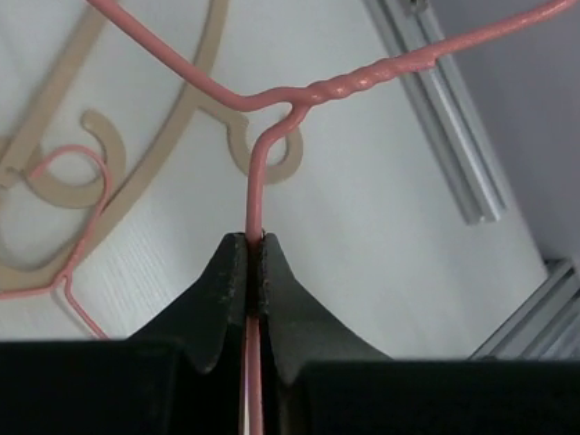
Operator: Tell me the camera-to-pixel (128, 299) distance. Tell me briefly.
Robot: 40.6 cm from the camera.
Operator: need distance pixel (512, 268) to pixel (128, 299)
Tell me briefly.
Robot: My estimate is 47.9 cm.
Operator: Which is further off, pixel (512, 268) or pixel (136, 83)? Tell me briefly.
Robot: Pixel (512, 268) sits farther back.
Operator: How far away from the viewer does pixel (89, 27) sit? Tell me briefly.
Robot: It's about 41.2 cm away.
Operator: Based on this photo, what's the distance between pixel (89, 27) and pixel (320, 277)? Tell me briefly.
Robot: Roughly 29.8 cm in a straight line.
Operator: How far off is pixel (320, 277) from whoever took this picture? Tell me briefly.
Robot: I'd estimate 51.3 cm.
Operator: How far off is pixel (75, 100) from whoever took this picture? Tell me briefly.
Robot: Roughly 40.3 cm.
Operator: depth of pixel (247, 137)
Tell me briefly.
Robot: Around 48.7 cm.
